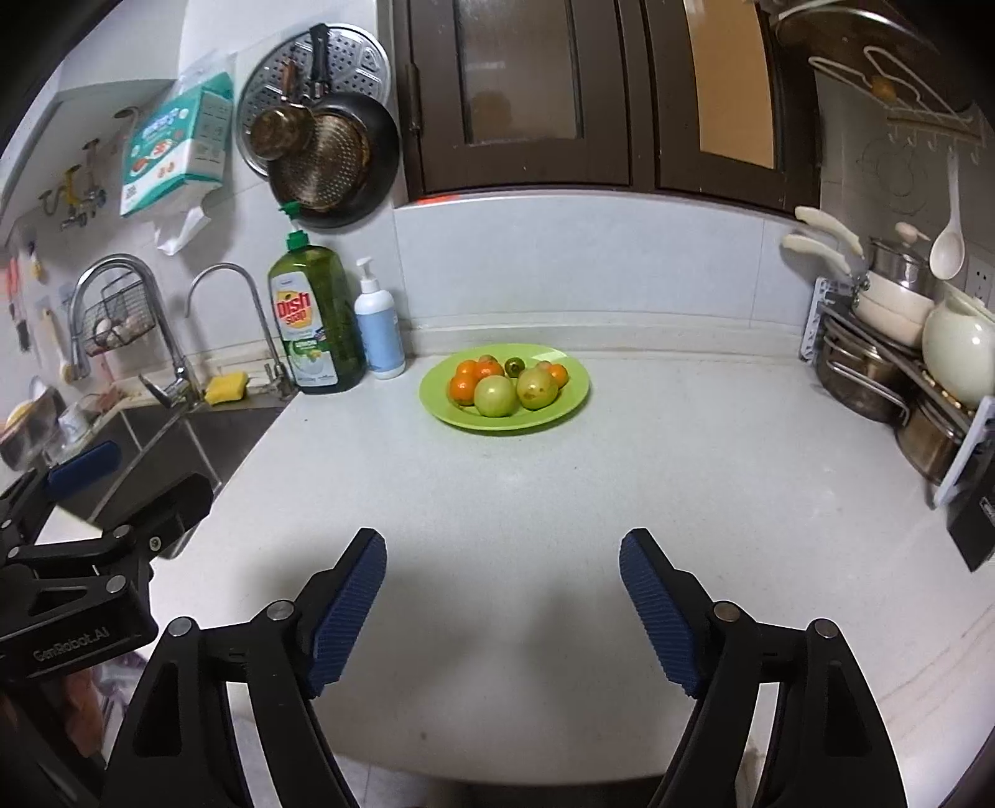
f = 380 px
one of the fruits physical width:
5.0 centimeters
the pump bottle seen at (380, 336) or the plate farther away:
the pump bottle
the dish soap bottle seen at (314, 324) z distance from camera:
48.1 centimeters
